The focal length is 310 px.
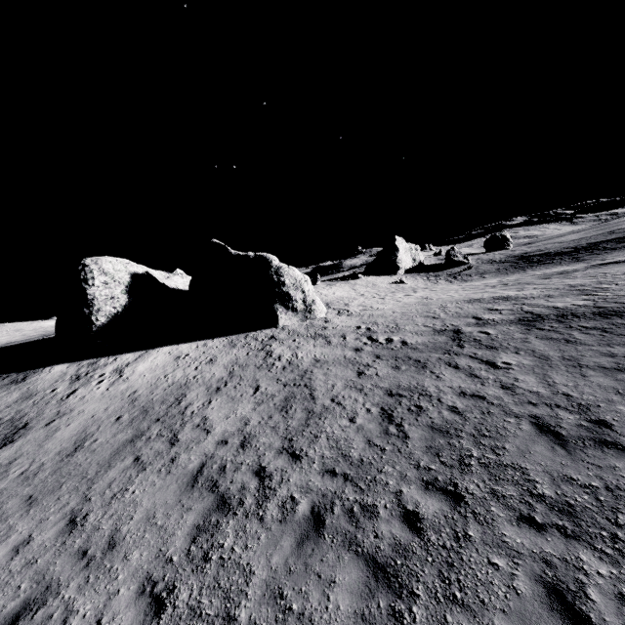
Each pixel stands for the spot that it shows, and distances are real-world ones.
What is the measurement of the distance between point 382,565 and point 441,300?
2312 centimetres

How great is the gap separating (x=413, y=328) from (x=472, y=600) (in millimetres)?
14467

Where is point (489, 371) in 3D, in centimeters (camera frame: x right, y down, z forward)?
(626, 209, 1103)

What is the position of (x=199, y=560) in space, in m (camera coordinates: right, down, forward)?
(-2.24, 4.92, 6.21)

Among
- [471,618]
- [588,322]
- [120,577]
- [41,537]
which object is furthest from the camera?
[588,322]

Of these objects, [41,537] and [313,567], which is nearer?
[313,567]

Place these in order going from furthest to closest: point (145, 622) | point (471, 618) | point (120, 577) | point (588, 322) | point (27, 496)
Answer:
point (588, 322)
point (27, 496)
point (120, 577)
point (145, 622)
point (471, 618)

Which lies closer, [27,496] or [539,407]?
[539,407]

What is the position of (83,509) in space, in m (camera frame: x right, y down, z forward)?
(-6.15, 5.29, 8.40)

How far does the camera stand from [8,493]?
9711 millimetres

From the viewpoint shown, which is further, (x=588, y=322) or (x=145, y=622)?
(x=588, y=322)

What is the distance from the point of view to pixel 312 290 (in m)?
25.6

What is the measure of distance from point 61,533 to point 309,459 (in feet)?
20.7

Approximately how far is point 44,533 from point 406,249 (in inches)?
2465

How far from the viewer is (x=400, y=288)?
1807 inches

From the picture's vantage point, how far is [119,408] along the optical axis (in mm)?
14320

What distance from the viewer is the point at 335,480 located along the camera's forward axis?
24.7 feet

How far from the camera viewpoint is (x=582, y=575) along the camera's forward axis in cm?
450

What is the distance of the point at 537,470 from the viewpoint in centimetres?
647

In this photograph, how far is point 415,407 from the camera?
32.4 feet

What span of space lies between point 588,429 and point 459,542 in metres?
4.48

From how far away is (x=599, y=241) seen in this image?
46.2 metres

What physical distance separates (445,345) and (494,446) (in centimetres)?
750
